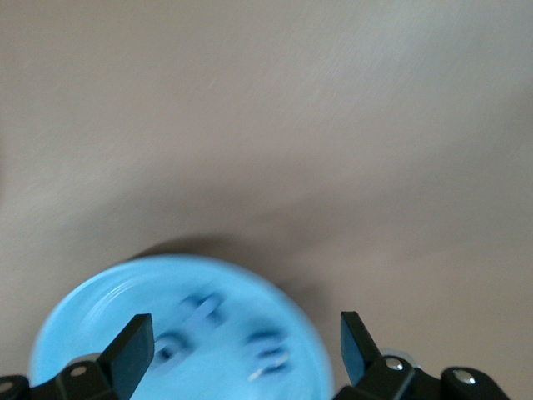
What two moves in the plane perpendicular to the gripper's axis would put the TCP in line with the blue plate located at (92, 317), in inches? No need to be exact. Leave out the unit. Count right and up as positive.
(-4, -1)
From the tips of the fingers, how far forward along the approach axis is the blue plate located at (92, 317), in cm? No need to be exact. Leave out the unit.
5
